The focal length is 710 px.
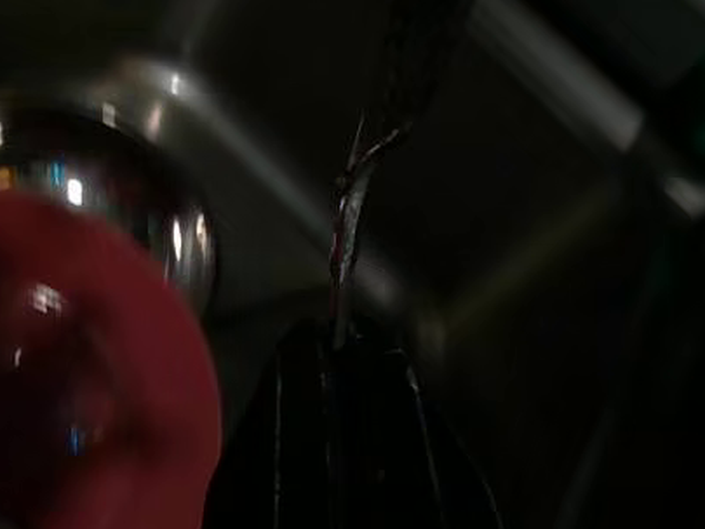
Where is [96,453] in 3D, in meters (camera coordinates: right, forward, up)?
(-0.107, 0.287, -0.079)

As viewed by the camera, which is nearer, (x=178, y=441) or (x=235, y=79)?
(x=178, y=441)

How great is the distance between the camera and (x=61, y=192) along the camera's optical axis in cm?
36.1

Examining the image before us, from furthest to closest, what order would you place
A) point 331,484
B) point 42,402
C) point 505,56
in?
point 505,56 → point 42,402 → point 331,484

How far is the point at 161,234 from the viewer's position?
1.247 ft

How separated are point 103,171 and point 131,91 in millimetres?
98

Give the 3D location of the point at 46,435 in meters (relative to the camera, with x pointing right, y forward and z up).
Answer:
(-0.127, 0.283, -0.071)

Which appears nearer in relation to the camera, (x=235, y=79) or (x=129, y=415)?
(x=129, y=415)

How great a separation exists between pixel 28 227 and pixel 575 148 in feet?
0.971

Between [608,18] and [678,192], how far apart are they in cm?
13.5

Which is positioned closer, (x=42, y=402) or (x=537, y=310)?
(x=42, y=402)

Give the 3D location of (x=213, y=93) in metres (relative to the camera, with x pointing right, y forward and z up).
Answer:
(-0.098, 0.491, 0.121)

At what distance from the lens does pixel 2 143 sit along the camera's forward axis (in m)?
0.351

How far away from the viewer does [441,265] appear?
18.85 inches

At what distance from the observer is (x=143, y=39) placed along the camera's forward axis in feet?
1.466

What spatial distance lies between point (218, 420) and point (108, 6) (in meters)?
0.256

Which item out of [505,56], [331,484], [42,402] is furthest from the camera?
[505,56]

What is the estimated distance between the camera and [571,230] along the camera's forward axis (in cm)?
42.5

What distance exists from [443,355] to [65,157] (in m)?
0.265

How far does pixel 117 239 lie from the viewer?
30.5 cm

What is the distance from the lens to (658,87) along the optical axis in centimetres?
44.4

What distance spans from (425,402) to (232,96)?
0.435 m

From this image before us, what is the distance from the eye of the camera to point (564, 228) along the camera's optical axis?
16.80 inches
